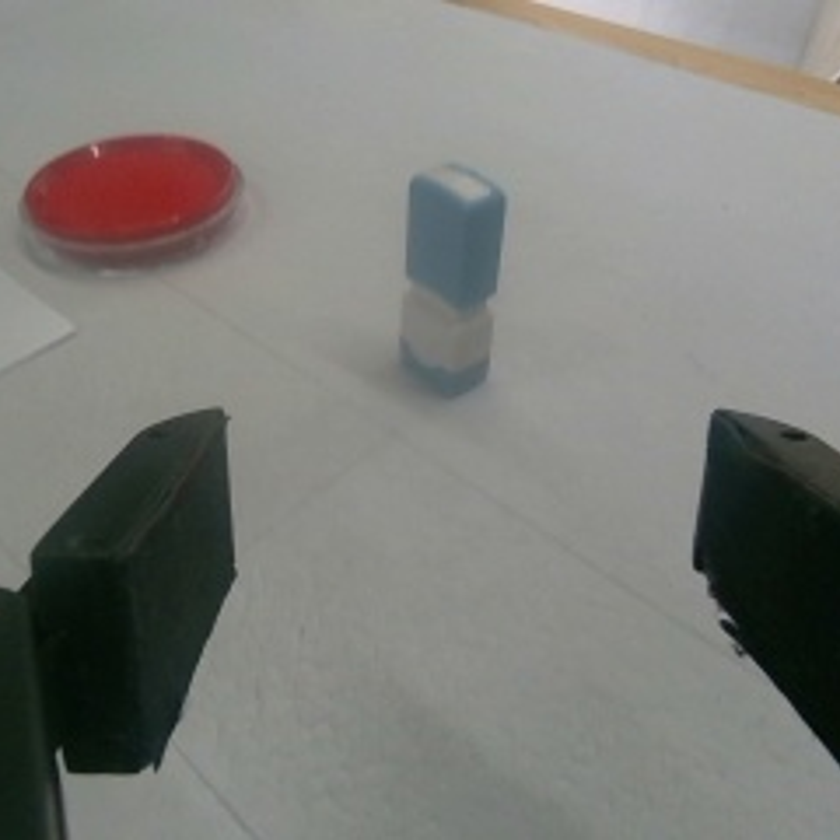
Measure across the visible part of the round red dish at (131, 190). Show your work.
True span ≈ 7.5 cm
Edges: (26, 189), (232, 189)
Span in pixels = 232 − 26 = 206 px
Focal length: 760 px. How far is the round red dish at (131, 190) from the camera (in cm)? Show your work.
Depth = focal length × true span ÷ span in pixels = 760 × 7.5 ÷ 206 = 27.7 cm
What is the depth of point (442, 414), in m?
0.215
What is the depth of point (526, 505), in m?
0.192
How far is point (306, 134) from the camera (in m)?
0.340
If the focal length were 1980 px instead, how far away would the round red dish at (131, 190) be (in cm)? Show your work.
Depth = focal length × true span ÷ span in pixels = 1980 × 7.5 ÷ 206 = 72.1 cm
